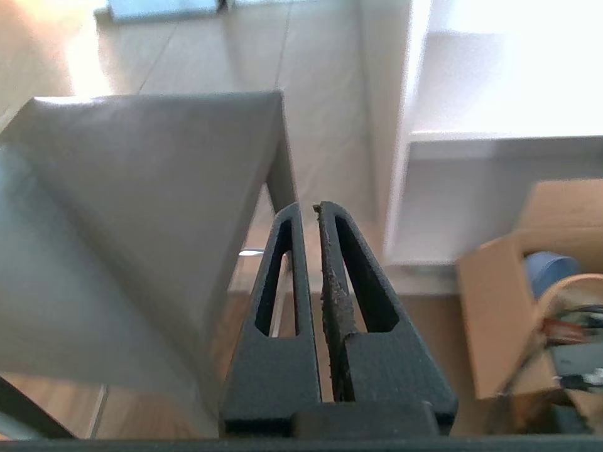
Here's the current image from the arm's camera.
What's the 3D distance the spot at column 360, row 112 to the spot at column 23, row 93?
approximately 1.46 m
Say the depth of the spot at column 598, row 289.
approximately 0.71 m
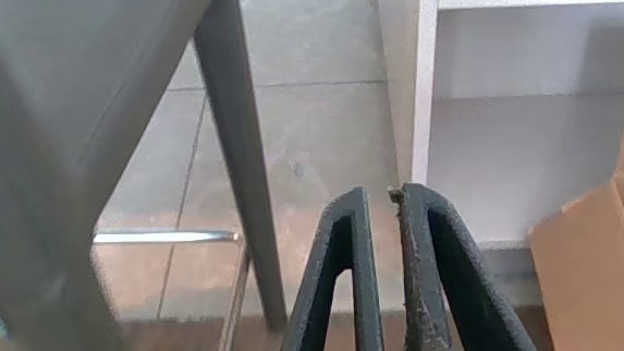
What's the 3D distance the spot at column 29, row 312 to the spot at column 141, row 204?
approximately 0.86 m
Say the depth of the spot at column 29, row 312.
approximately 0.31 m
